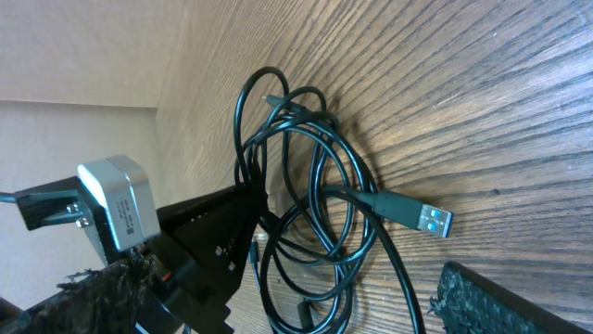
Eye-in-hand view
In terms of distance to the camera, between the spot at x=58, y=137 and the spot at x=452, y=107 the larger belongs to the spot at x=58, y=137.
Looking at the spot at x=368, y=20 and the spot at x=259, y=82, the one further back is the spot at x=259, y=82.
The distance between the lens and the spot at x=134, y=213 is 15.8 centimetres.
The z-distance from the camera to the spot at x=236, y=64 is 34.9 centimetres.
